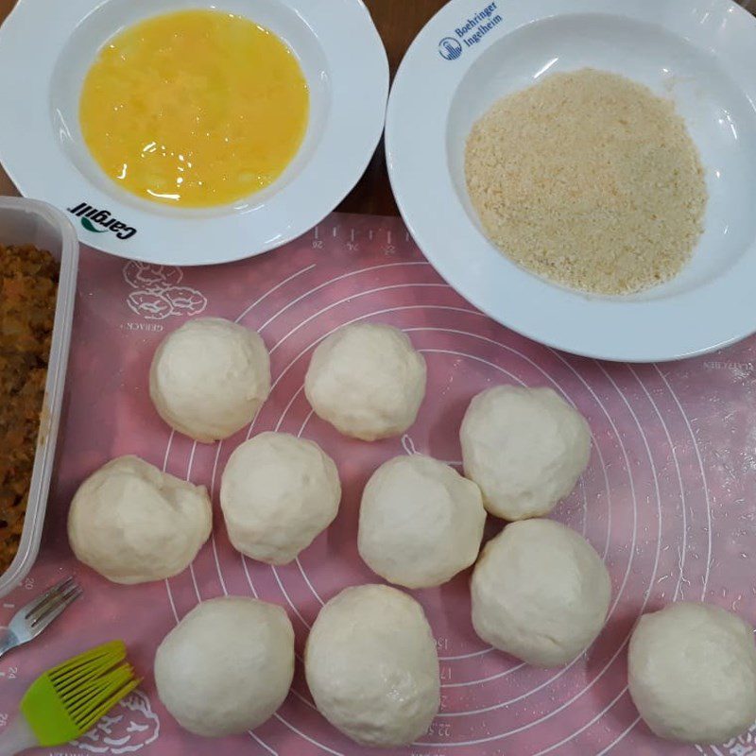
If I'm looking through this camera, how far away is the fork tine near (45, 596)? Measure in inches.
19.4
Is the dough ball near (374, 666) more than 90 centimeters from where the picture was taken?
Nope.
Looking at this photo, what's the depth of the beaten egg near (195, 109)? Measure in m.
0.543
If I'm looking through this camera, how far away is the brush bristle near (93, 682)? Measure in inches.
18.9
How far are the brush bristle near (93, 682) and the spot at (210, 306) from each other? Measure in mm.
185
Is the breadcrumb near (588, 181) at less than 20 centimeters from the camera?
Nope.
